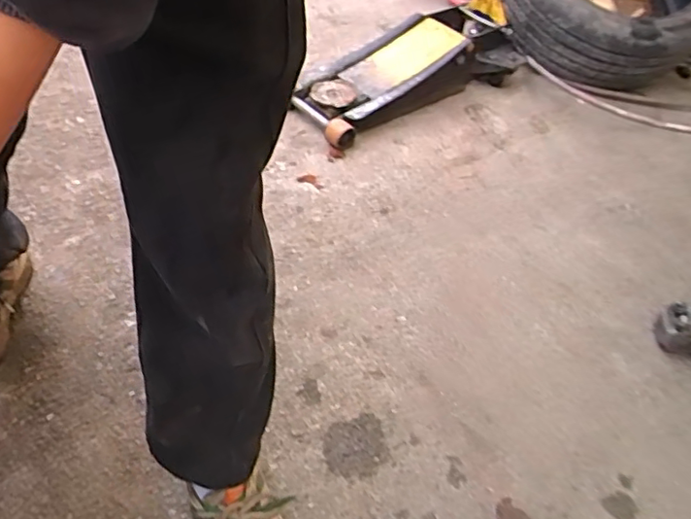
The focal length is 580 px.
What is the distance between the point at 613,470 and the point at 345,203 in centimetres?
70.3

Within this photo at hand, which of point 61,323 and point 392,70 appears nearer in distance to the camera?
point 61,323

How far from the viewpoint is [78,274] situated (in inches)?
39.53

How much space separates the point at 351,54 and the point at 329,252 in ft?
2.976

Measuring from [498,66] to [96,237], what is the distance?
126.4 cm

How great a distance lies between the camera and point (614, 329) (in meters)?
1.042

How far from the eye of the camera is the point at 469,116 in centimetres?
166.3

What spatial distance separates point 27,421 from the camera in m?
0.804

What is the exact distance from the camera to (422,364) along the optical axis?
3.089 ft

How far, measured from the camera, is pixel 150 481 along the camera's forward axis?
76.1 centimetres

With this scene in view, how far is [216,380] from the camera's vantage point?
491 millimetres

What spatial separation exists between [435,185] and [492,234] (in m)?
0.193

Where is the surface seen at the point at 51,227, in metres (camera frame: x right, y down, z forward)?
(-0.560, -0.060, 1.082)

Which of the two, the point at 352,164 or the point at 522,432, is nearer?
the point at 522,432

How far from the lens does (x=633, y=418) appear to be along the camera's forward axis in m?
0.911

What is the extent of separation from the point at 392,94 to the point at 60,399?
1074mm

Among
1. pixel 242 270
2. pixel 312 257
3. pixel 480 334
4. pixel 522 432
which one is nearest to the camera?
pixel 242 270

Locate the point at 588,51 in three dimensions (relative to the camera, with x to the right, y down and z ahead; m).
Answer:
(0.711, -0.607, 1.720)

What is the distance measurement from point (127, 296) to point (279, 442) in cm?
38.2

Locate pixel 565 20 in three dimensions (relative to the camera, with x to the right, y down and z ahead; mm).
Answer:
(638, -693, 1708)

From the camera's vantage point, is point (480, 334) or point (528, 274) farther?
point (528, 274)

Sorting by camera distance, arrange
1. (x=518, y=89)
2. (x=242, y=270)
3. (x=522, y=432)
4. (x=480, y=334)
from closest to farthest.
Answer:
(x=242, y=270) → (x=522, y=432) → (x=480, y=334) → (x=518, y=89)

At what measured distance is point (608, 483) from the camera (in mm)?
828
